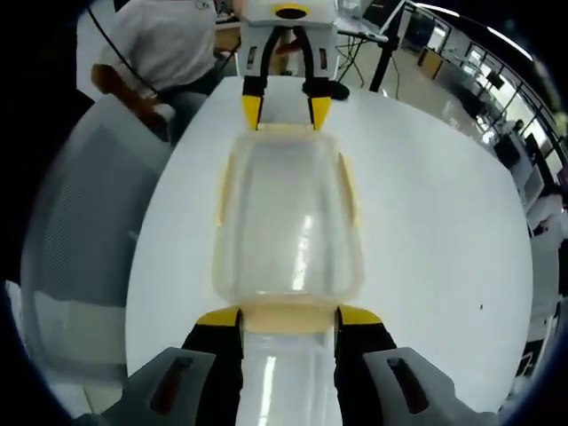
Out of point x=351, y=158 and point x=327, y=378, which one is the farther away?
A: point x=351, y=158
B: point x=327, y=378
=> A
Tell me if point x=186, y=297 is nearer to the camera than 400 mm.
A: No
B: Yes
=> B
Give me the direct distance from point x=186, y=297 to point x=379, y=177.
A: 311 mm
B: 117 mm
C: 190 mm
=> A
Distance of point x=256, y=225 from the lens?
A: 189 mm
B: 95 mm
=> A
